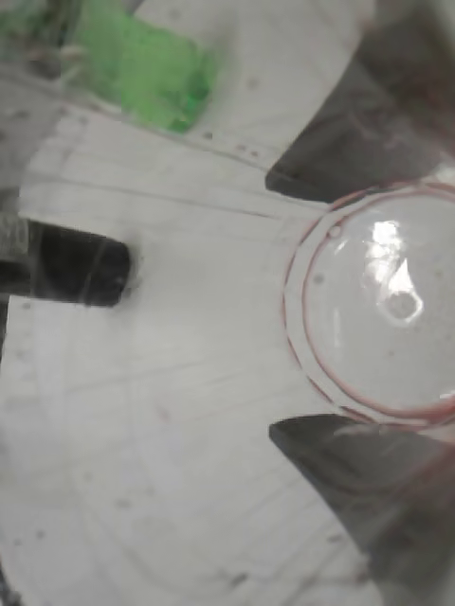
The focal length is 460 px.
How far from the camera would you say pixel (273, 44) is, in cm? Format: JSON {"estimate_cm": 26.4}
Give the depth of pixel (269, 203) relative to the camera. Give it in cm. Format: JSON {"estimate_cm": 24.1}
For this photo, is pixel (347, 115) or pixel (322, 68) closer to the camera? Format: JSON {"estimate": "pixel (347, 115)"}
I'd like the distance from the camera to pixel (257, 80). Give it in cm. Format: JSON {"estimate_cm": 27.2}
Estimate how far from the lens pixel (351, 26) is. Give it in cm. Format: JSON {"estimate_cm": 22.0}
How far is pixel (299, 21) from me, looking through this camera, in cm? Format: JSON {"estimate_cm": 24.9}
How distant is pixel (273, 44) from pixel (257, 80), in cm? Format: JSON {"estimate_cm": 2.0}
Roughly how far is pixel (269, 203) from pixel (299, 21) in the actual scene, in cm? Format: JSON {"estimate_cm": 9.9}
